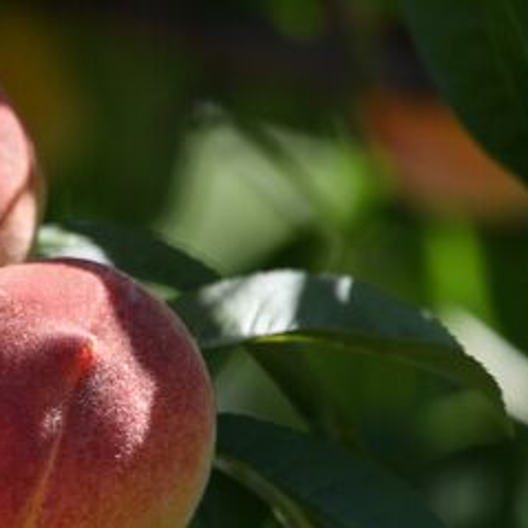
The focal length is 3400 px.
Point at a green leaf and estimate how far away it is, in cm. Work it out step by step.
Location: (330, 321)
Opposite edges: (184, 294), (493, 378)
Size in pixels = √((493 − 184)² + (378 − 294)²) = 320 px
Actual size ≈ 6.1 cm
Depth = focal length × actual size ÷ size in pixels = 3400 × 6.1 ÷ 320 = 64.8 cm
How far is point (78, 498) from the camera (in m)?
0.60
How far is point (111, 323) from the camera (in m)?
0.61
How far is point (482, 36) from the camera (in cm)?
68.6
